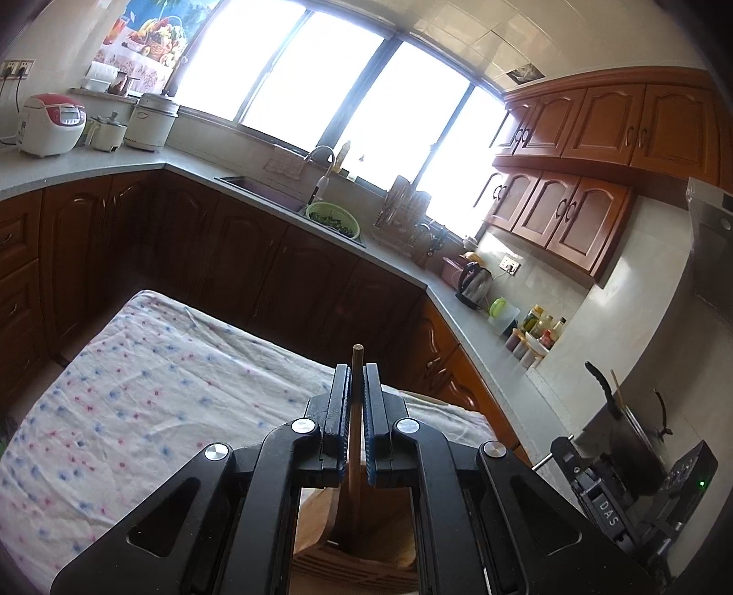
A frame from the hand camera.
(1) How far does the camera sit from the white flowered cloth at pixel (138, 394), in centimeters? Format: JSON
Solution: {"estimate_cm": 25.1}
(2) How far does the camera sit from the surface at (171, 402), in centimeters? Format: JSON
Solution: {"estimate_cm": 27.5}
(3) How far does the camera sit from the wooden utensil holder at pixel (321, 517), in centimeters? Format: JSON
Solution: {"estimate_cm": 14.7}
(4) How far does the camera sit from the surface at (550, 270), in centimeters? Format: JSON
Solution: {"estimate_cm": 125.5}
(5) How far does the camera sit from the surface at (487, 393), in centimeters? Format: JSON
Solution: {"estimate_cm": 72.7}
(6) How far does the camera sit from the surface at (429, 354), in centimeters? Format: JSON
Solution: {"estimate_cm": 109.7}
